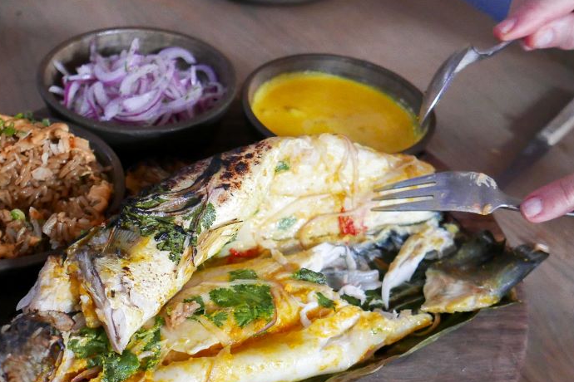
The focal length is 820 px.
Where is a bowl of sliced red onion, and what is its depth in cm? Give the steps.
Pixel: (138, 85)
Endpoints: (36, 78), (235, 94)
Size in pixels = sqrt((235 - 36)^2 + (94 - 78)^2) = 200 px
Actual size ≈ 13.5 cm
Distance = focal length * actual size / size in pixels = 820 * 13.5 / 200 = 55.4 cm
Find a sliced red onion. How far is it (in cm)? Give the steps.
Pixel: (140, 85)
Endpoints: (50, 90), (224, 88)
Size in pixels = sqrt((224 - 50)^2 + (90 - 88)^2) = 174 px
Actual size ≈ 11.7 cm
Distance = focal length * actual size / size in pixels = 820 * 11.7 / 174 = 55.1 cm
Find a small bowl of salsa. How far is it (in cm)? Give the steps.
Pixel: (335, 101)
Endpoints: (244, 88), (433, 119)
Size in pixels = sqrt((433 - 244)^2 + (119 - 88)^2) = 192 px
Actual size ≈ 13.7 cm
Distance = focal length * actual size / size in pixels = 820 * 13.7 / 192 = 58.5 cm
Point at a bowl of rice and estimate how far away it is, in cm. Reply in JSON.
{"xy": [0, 193], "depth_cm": 46.0}
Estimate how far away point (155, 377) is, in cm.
39.8
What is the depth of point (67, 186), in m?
0.463
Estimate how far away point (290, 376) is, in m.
0.423
